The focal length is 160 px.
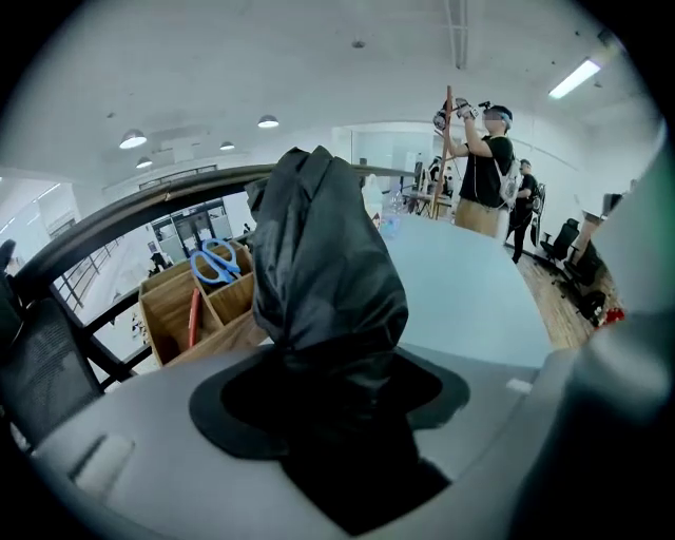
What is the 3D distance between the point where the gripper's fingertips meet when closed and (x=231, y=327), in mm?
173

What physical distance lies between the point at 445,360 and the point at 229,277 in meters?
0.374

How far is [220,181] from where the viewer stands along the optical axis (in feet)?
1.187

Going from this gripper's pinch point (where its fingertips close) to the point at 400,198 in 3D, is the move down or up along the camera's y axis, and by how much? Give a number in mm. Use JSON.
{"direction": "up", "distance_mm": 282}

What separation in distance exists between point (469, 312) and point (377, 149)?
5686 millimetres

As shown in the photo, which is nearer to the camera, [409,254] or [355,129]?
[409,254]

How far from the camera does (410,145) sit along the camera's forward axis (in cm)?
379.3

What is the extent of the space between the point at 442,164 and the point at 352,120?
12.064 feet

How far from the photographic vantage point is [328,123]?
345.8cm

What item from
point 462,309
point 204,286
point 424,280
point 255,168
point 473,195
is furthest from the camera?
point 473,195

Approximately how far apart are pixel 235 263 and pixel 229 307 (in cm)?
7.8

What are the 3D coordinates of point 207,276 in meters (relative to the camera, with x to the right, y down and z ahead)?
(-0.224, 0.021, 0.242)

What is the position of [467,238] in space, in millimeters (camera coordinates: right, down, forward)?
(636, -125, 612)

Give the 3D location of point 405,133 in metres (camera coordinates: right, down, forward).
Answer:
(2.164, -3.918, 3.668)

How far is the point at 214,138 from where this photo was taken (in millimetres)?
3638

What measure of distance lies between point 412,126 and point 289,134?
11.801ft

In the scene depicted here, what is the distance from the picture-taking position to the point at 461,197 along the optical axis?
3.515ft

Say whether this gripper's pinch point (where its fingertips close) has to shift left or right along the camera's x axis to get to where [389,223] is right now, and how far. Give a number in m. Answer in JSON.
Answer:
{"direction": "right", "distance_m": 0.193}

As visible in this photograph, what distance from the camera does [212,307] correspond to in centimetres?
20.1

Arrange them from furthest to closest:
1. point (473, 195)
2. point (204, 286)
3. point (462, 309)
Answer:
point (473, 195)
point (462, 309)
point (204, 286)

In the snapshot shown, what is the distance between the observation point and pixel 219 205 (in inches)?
236.81

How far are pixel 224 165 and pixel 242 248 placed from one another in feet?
23.750

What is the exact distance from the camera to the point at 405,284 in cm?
35.4

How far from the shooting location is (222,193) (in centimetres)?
38.9

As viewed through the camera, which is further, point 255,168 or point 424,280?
point 255,168

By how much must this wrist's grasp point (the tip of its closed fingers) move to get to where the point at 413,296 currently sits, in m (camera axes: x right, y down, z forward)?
(0.167, 0.015, 0.207)
